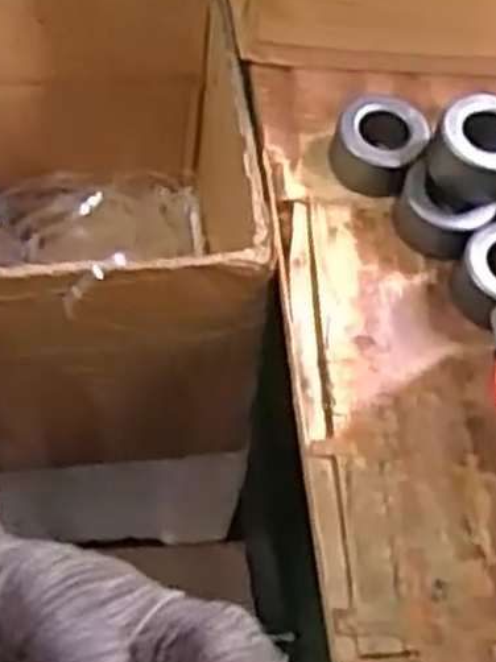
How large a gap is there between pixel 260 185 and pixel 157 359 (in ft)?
0.51

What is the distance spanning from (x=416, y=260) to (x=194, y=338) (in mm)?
168

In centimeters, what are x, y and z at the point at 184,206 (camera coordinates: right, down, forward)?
(-6.4, -12.5, 100.0)

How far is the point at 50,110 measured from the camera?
0.89 meters

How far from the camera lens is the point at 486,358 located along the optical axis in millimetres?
630

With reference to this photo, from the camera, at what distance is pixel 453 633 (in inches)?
21.42

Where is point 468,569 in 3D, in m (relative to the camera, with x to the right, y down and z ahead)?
(0.123, 0.133, 0.563)

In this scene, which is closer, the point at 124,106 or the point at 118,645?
the point at 118,645

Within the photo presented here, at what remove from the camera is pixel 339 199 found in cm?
68.2

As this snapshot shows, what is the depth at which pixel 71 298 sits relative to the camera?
0.64 metres

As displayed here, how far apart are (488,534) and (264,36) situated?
37.2 centimetres

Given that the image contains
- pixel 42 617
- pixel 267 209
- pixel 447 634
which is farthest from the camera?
pixel 267 209

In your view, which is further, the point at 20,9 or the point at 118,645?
the point at 20,9

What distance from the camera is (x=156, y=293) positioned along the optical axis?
0.66 meters

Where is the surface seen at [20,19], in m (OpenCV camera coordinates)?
(-0.189, -0.259, 0.825)

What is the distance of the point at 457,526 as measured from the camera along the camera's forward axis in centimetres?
57.5

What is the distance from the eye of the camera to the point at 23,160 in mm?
936

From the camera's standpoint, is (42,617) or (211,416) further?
(211,416)

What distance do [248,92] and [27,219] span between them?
0.35 meters

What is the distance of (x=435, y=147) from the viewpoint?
25.47 inches

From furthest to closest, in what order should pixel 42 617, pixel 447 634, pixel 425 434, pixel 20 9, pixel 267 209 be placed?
pixel 20 9 → pixel 267 209 → pixel 425 434 → pixel 447 634 → pixel 42 617

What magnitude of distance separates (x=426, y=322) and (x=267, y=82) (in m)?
0.22

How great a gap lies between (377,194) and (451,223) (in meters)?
0.07
